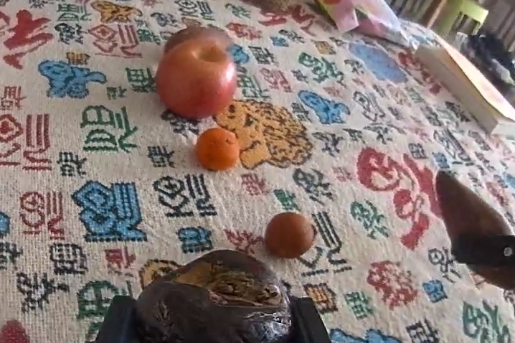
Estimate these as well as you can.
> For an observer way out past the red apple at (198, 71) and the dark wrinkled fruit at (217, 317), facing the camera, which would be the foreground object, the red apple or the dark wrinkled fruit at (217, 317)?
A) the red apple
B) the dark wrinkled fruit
A
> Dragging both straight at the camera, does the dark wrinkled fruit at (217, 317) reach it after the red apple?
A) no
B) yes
A
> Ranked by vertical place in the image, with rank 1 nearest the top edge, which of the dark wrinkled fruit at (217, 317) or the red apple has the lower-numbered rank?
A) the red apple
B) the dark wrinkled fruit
A
